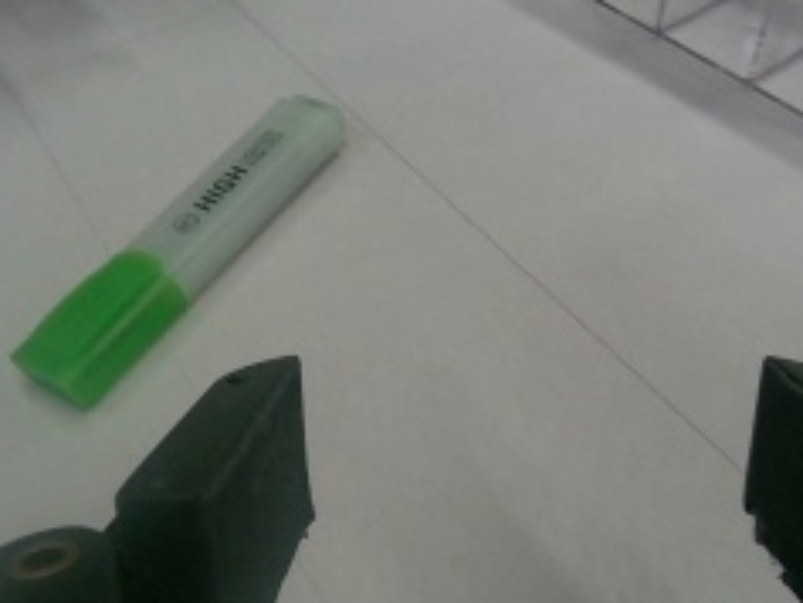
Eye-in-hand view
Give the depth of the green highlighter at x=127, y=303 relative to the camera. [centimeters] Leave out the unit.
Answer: 19
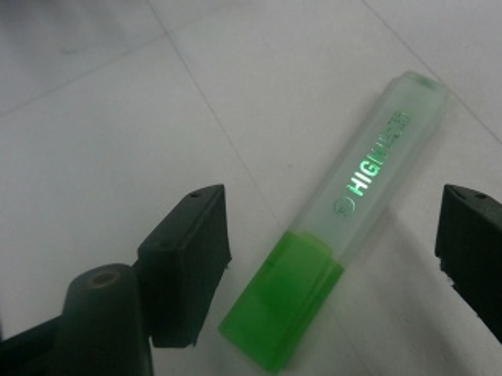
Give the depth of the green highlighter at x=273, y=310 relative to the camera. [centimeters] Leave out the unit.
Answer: 11
